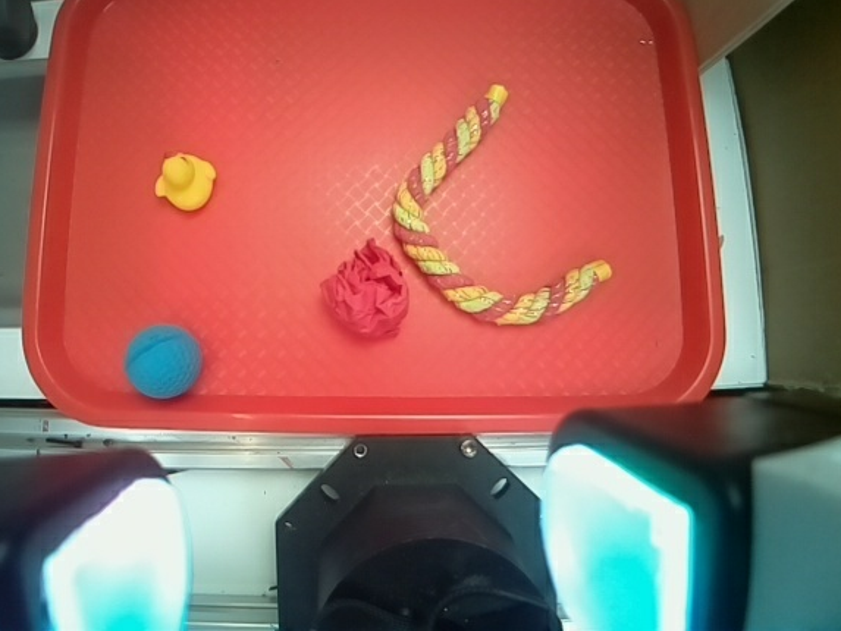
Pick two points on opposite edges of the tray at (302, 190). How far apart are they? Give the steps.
Actual span ~ 41.2 cm
Opposite edges: (34, 190), (712, 190)
Span in pixels = 712 - 34 = 678 px
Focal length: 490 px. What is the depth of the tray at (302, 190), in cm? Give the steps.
Distance = focal length * actual span / span in pixels = 490 * 41.2 / 678 = 29.8 cm
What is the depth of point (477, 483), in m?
0.254
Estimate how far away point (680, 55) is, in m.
0.298
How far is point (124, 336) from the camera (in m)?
0.282
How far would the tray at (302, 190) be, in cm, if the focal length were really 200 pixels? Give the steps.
Distance = focal length * actual span / span in pixels = 200 * 41.2 / 678 = 12.2 cm
